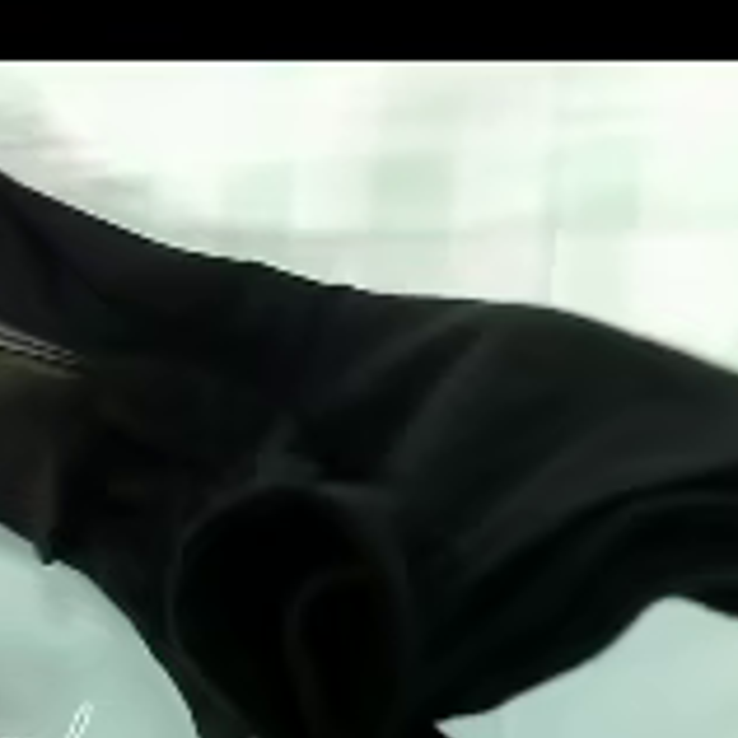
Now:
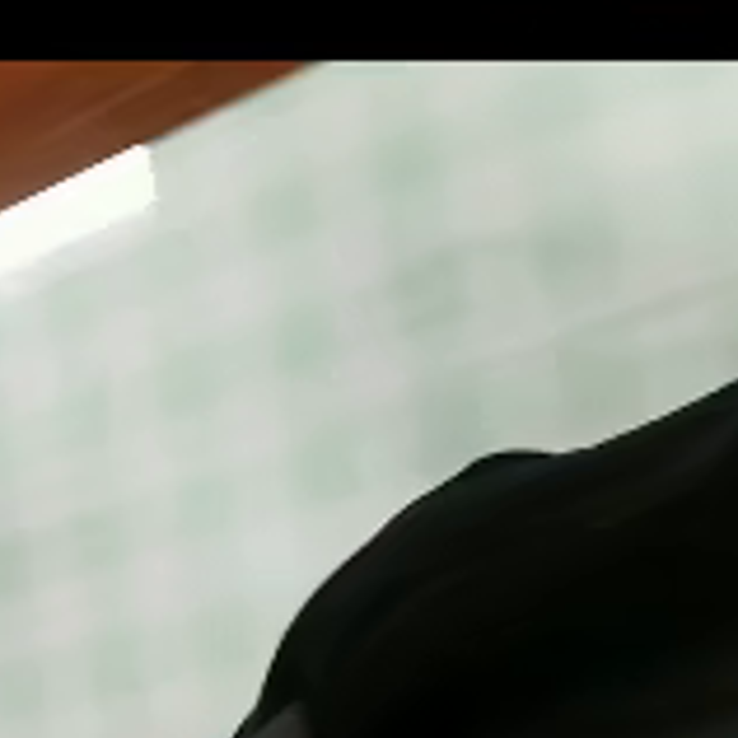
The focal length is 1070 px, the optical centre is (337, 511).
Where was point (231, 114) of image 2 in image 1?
out of view
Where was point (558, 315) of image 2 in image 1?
out of view
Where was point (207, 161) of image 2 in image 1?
out of view
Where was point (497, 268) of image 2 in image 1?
out of view
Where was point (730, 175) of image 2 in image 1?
out of view
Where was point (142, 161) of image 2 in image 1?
out of view
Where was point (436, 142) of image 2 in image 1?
out of view
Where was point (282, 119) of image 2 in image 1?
out of view
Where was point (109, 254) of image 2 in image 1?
out of view
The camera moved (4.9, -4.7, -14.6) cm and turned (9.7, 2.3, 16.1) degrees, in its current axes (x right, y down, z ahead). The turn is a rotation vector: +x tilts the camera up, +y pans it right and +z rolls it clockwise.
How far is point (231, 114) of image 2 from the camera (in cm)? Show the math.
In image 1: out of view, so can't triangulate
Estimated depth ≈ 64.9 cm
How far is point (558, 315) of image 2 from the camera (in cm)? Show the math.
In image 1: out of view, so can't triangulate
Estimated depth ≈ 55.8 cm
